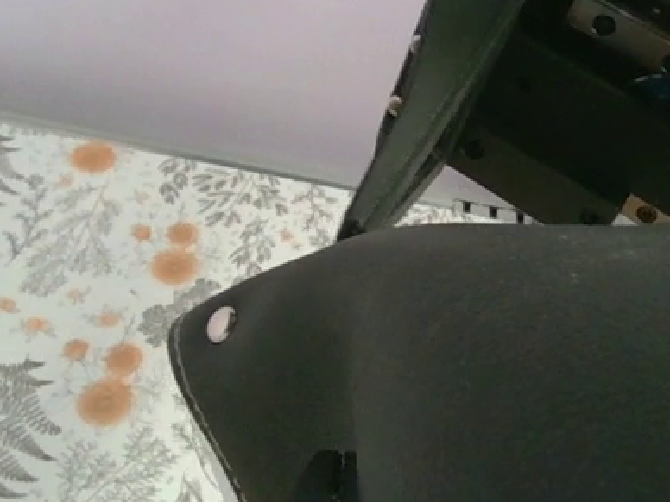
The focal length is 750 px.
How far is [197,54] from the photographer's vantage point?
2.564 feet

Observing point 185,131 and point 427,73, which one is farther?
point 185,131

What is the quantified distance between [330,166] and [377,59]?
0.480ft

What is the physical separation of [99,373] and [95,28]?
0.378 meters

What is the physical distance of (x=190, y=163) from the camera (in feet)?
2.572

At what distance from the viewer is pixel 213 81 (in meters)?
0.804

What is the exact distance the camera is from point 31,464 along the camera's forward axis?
544 millimetres

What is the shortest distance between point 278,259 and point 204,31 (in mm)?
253

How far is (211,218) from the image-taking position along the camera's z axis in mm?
732

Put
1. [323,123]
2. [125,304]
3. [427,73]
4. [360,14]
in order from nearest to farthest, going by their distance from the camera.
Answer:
[427,73] < [125,304] < [360,14] < [323,123]

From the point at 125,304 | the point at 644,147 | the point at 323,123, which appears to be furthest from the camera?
the point at 323,123

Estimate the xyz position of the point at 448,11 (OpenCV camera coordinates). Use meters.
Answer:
(0.026, -0.054, 0.166)

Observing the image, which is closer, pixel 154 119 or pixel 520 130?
pixel 520 130

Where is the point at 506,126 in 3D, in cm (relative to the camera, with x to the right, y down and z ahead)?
(4.8, -3.5, 20.7)

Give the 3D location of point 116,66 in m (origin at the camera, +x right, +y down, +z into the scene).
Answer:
(-0.235, -0.200, 0.808)

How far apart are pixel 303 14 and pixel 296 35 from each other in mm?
25

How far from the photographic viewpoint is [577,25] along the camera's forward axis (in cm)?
18.7

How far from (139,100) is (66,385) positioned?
36.4 centimetres

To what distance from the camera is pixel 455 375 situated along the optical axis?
73mm

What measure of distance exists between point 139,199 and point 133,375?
0.203 metres

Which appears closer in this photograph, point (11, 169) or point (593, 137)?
point (593, 137)

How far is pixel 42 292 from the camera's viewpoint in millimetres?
649

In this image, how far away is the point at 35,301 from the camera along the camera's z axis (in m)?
0.642
